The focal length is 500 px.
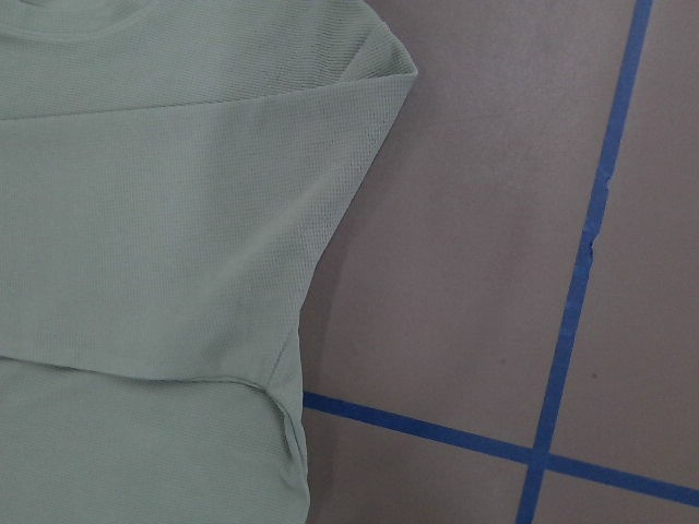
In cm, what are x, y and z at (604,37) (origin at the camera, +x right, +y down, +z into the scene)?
(15.8, -13.9, 31.5)

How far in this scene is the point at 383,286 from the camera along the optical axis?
1.033 ft

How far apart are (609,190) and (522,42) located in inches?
4.24

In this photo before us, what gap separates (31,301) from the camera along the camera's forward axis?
320mm

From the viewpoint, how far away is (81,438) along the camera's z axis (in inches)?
12.33

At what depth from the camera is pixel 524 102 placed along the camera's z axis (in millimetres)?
316

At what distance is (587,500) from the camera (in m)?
0.301

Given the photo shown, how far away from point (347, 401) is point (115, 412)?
0.145 meters

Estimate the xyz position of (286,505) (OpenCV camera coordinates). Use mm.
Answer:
(-39, 149, 306)

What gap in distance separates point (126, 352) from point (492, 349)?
0.741 feet

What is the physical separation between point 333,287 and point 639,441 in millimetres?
206

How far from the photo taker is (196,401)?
313 mm

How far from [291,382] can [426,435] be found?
0.089 metres

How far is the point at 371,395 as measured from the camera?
1.023 ft

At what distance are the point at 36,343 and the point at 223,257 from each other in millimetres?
130

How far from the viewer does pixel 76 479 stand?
31.2 cm

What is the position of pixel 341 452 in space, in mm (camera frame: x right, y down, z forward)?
(-6, 119, 311)

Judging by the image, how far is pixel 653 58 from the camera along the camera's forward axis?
1.025 feet
